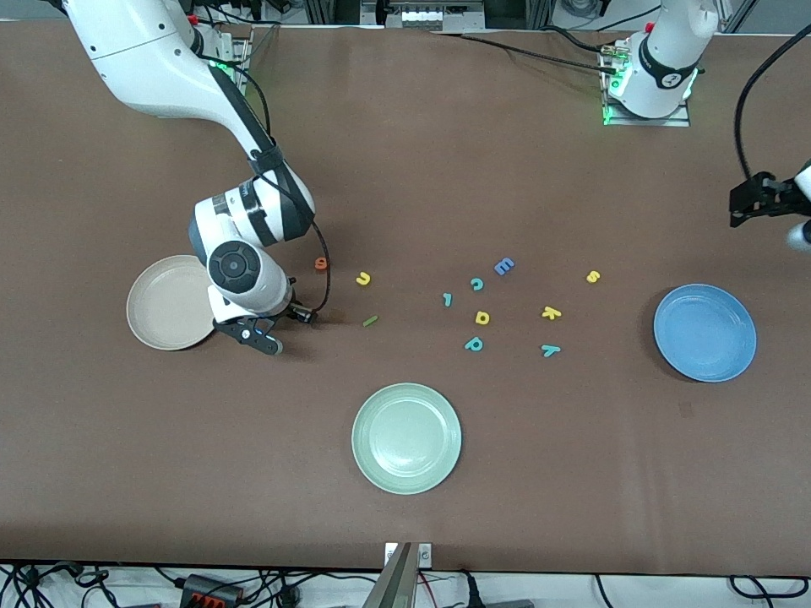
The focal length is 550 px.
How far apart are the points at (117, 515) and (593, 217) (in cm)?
109.2
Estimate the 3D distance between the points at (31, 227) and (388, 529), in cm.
97.4
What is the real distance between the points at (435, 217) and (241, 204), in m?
0.497
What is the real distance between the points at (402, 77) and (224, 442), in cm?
89.3
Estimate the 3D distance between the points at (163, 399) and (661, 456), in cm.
94.2
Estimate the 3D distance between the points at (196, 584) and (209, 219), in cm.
61.7
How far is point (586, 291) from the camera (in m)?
1.127
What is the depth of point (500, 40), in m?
1.326
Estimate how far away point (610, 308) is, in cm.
111.7
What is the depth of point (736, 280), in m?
1.133
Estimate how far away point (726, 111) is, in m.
1.268
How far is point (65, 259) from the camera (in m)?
1.147
